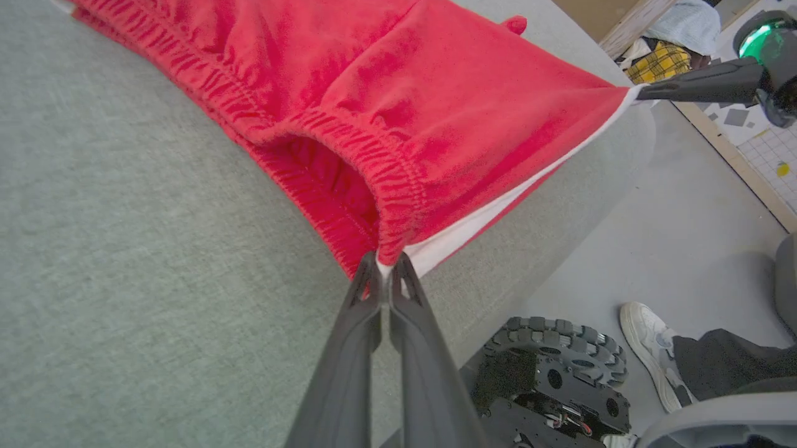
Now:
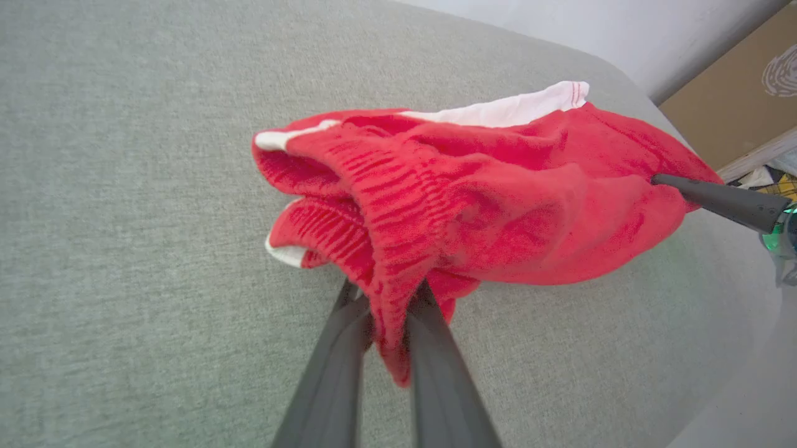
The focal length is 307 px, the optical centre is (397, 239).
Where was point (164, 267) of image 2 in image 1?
out of view
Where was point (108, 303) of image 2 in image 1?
out of view
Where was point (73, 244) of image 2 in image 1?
out of view
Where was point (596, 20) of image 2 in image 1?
out of view
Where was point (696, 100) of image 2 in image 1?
out of view
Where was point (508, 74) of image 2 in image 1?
out of view
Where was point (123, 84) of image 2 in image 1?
out of view
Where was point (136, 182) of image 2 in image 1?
out of view
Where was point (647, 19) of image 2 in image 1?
out of view
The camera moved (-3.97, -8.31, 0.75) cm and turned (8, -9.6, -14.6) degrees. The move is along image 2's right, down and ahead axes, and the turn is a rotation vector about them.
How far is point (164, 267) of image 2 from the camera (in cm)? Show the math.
In image 1: out of view, so can't triangulate
Depth by eye ≈ 12.3 cm
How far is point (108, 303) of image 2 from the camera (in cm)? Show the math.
In image 1: out of view, so can't triangulate
Depth by eye ≈ 11.2 cm
